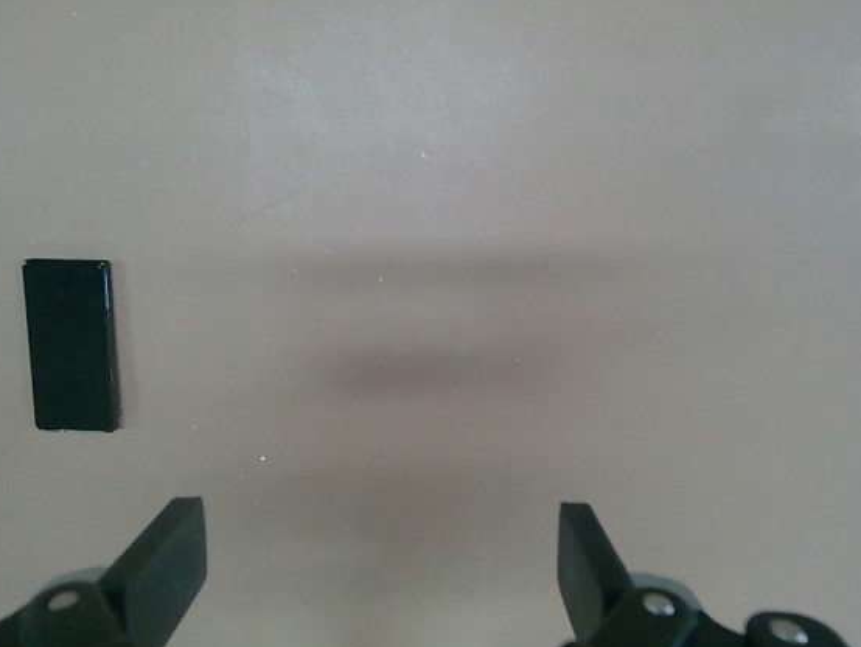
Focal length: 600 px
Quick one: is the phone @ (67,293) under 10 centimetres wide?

yes

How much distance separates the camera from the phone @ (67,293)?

Around 52.7 centimetres.

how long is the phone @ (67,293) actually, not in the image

It's 15.8 centimetres long.

